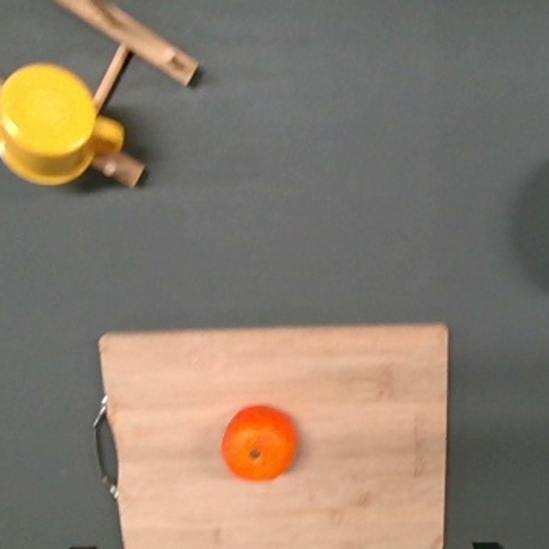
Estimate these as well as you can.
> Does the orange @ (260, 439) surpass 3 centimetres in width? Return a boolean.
true
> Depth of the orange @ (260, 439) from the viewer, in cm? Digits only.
56.7
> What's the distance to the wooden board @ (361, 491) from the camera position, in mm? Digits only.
635
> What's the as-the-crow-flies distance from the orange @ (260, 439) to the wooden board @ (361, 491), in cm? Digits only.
13.2
